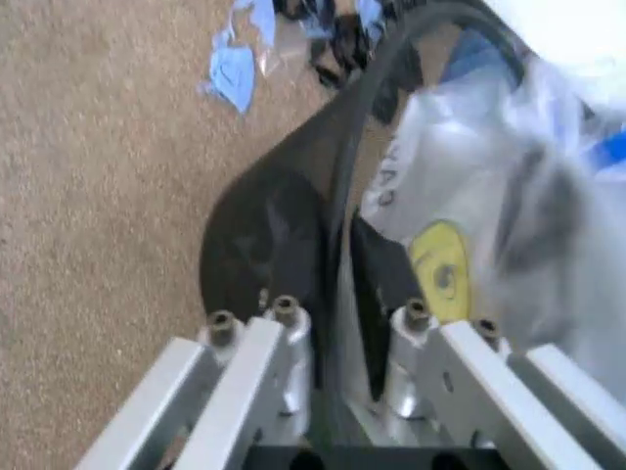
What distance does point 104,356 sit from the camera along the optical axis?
13.16 inches

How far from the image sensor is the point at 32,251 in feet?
1.008

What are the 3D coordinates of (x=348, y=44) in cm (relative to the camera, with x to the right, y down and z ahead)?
(5.1, -20.1, 44.6)

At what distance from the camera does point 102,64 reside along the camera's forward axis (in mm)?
331

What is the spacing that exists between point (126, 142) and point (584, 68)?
0.696 metres

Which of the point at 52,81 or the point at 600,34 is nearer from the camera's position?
the point at 52,81

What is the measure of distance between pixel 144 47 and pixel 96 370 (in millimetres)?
264

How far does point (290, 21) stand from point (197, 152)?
176 mm

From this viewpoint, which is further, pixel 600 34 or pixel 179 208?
pixel 600 34

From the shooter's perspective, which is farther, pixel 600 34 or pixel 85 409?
pixel 600 34

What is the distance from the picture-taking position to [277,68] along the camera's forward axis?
16.11 inches

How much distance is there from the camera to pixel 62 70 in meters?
0.315

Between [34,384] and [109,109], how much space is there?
8.57 inches

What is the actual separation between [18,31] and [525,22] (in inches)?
25.30

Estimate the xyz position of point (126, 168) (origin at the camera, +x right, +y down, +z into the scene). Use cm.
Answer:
(-20.2, -5.5, 34.5)

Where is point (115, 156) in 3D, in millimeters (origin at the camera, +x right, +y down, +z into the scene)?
(-211, -64, 340)

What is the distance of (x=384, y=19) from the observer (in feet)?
1.504

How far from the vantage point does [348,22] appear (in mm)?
446

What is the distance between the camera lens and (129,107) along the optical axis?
1.128 ft

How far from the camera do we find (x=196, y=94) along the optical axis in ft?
1.222

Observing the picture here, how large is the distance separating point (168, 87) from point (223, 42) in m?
0.077
